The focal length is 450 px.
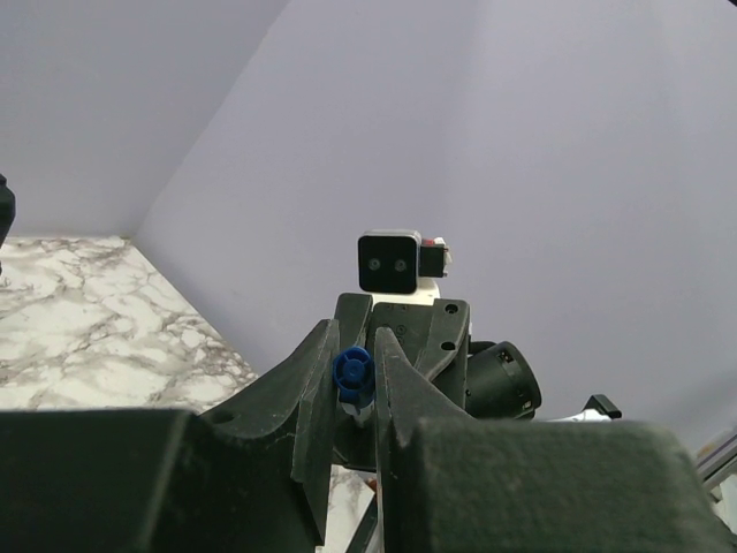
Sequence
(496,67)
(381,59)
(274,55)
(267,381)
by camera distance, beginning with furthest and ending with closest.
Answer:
(274,55) > (381,59) > (496,67) > (267,381)

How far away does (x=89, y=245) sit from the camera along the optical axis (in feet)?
2.712

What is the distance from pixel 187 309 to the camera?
88.0 centimetres

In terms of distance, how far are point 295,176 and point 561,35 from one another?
504 mm

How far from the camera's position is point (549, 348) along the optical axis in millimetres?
756

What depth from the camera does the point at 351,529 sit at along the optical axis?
0.716 meters

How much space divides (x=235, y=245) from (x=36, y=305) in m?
0.351

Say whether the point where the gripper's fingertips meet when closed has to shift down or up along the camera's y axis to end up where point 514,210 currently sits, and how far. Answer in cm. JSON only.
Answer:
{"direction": "up", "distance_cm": 13.8}

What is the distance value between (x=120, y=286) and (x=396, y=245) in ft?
2.212

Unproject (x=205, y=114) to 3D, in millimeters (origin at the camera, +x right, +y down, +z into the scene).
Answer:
(-321, -323, 866)

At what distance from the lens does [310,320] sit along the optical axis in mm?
869

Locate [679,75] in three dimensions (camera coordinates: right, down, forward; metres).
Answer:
(0.461, -0.308, 0.666)

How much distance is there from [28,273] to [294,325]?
17.03 inches

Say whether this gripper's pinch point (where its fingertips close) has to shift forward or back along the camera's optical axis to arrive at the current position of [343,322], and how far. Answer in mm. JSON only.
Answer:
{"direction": "forward", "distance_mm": 118}

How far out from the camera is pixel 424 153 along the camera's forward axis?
78.1 centimetres

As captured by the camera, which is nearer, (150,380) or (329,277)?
(150,380)

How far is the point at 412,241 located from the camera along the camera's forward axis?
0.306 meters

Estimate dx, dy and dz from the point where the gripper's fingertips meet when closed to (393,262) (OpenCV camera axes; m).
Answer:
(0.021, -0.032, 0.162)

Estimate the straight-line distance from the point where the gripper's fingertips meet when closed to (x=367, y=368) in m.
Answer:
0.022

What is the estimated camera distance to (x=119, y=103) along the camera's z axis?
0.697 meters

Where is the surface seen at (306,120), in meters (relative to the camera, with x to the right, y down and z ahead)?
(-0.120, -0.299, 0.833)

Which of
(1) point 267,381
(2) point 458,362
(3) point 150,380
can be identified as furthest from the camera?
(3) point 150,380

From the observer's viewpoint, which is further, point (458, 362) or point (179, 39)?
point (179, 39)

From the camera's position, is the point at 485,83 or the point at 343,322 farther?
the point at 485,83

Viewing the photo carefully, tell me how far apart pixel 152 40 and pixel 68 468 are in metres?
0.798

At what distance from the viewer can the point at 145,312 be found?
30.96 inches

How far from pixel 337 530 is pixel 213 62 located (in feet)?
2.660
